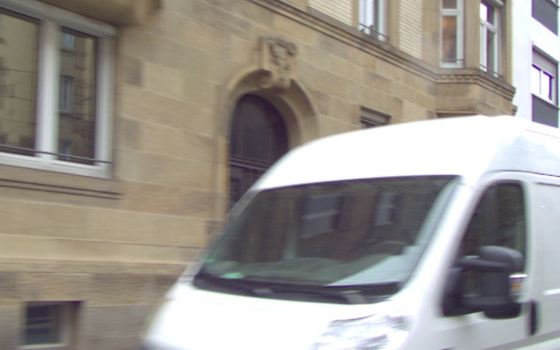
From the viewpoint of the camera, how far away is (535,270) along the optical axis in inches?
161

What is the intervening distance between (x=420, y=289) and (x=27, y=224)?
4.76 meters

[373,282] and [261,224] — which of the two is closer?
[373,282]

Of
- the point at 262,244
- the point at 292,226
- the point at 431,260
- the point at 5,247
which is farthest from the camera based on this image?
the point at 5,247

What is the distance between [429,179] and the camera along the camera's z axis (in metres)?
3.96

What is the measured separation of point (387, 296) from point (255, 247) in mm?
1826

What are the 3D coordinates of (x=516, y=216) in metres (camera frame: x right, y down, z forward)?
(1.49, 0.27, 4.30)

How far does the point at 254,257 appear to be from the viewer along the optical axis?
5027 mm

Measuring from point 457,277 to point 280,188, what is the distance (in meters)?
1.69

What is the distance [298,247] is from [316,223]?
26 cm

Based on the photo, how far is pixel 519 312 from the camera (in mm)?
3895

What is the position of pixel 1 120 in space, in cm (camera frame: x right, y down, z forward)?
(-568, -110, 1210)

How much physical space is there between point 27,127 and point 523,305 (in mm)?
10272

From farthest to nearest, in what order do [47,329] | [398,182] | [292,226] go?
[47,329]
[292,226]
[398,182]

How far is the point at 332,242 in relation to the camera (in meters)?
5.33

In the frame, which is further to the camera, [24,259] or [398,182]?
[24,259]

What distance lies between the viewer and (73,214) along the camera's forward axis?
700 cm

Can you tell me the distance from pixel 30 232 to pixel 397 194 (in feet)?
13.9

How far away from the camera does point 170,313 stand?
3920mm

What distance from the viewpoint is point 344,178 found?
4383mm

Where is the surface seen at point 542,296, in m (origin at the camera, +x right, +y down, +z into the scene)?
(1.60, 0.74, 4.14)

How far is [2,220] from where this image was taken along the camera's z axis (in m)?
6.29

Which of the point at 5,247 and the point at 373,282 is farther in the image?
the point at 5,247
